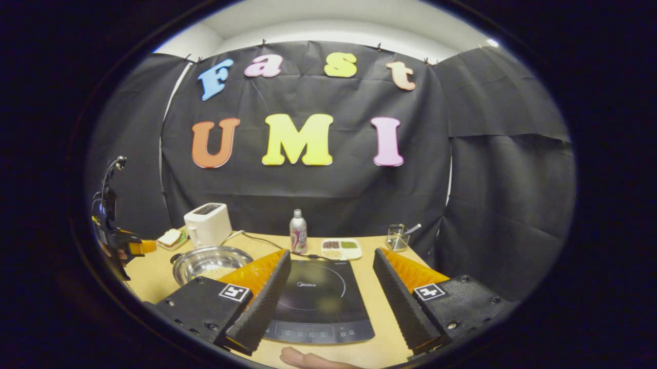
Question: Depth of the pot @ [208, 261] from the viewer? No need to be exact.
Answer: 39 cm

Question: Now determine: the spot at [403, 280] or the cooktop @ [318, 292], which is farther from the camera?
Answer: the cooktop @ [318, 292]

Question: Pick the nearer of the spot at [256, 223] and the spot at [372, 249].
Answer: the spot at [372, 249]

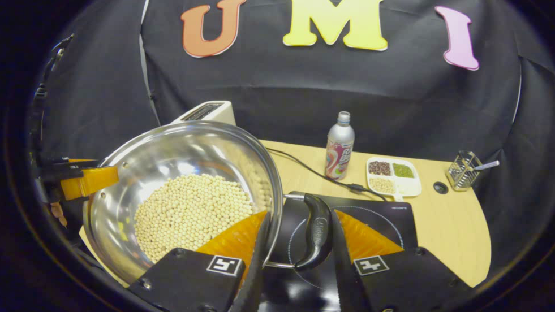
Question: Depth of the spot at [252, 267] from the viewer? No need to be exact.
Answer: 7 cm

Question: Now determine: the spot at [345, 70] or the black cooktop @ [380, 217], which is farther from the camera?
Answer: the spot at [345, 70]

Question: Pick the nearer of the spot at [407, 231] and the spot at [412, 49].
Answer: the spot at [407, 231]

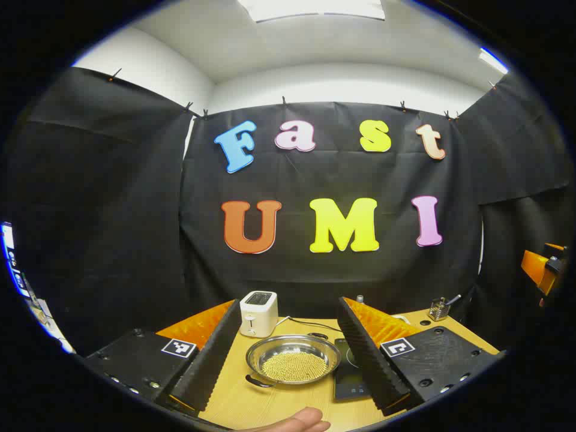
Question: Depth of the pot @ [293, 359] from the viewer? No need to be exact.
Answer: 43 cm

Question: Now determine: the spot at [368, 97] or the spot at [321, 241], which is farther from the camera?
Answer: the spot at [368, 97]

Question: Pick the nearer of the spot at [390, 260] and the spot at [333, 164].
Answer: the spot at [390, 260]

